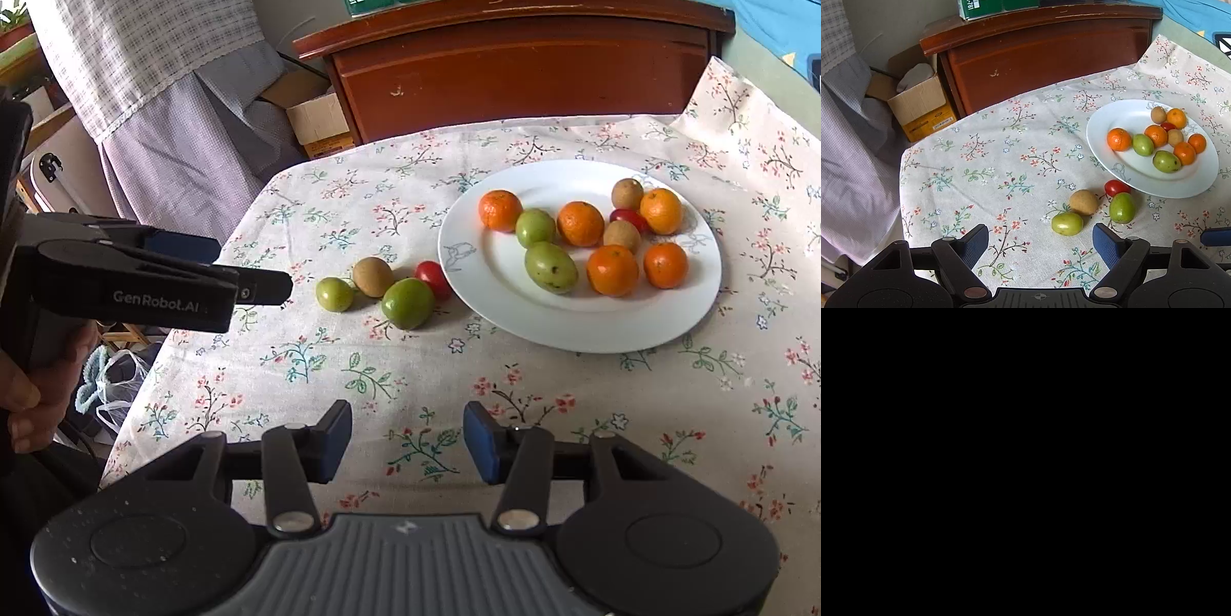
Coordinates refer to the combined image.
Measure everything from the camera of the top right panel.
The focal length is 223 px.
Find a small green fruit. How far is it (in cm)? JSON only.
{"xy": [1067, 224], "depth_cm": 20.9}
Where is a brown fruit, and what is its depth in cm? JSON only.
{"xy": [1084, 202], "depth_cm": 22.0}
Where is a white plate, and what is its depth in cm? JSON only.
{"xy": [1118, 117], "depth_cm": 32.6}
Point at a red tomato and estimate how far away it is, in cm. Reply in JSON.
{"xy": [1116, 187], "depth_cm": 23.3}
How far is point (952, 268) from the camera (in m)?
0.074
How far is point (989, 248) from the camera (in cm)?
21.7
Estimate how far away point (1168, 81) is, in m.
0.407
